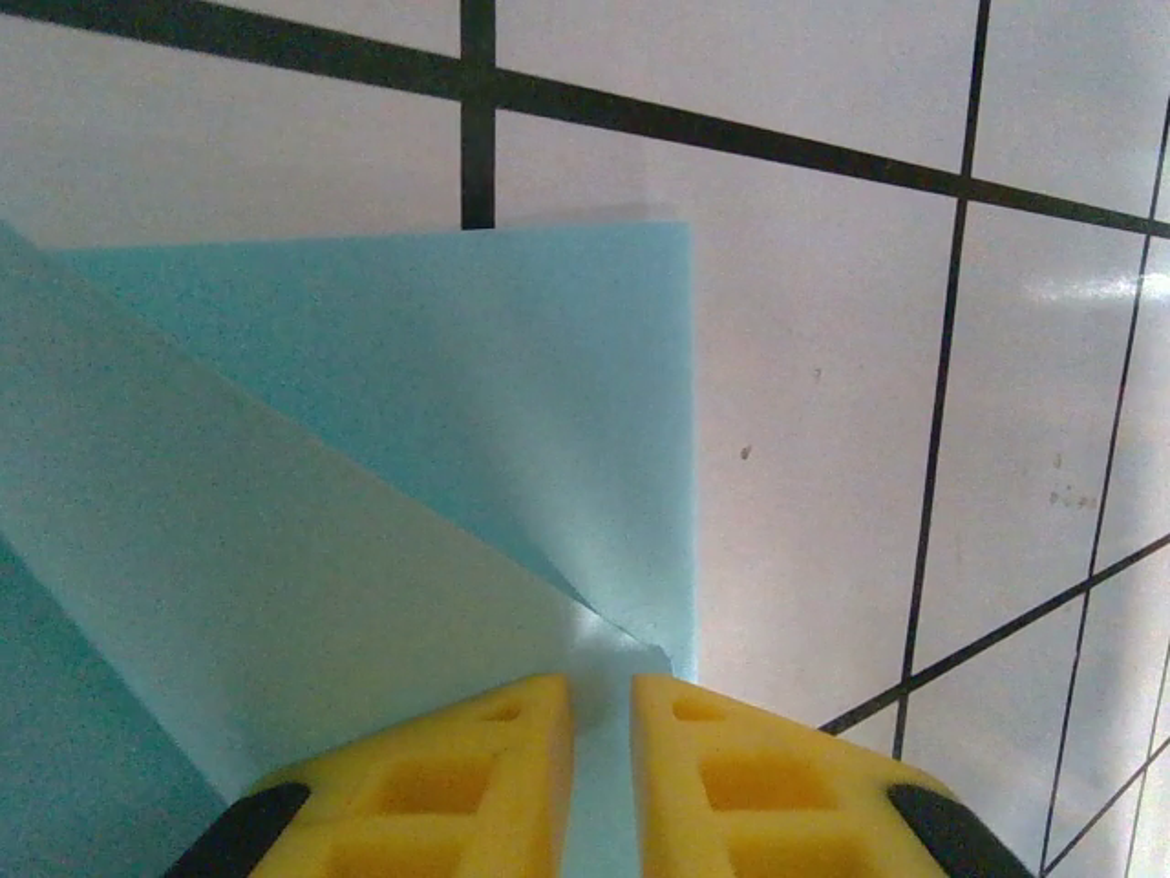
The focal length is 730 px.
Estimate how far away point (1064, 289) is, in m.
0.165
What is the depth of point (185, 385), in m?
0.061
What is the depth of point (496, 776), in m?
0.066
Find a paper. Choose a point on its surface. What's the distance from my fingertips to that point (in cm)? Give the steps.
Where the fingertips would meet: pixel (592, 706), depth ≈ 9.4 cm
Paper: pixel (286, 608), depth ≈ 7.0 cm
Ahead = object depth − fingertip depth = 7.0 − 9.4 = -2.4 cm
Right of the fingertips ≈ -3.0 cm
Down from the fingertips ≈ -1.8 cm
Total distance = √(ahead² + right² + down²) = √((-2.4)² + (-3.0)² + (-1.8)²) = 4.2 cm
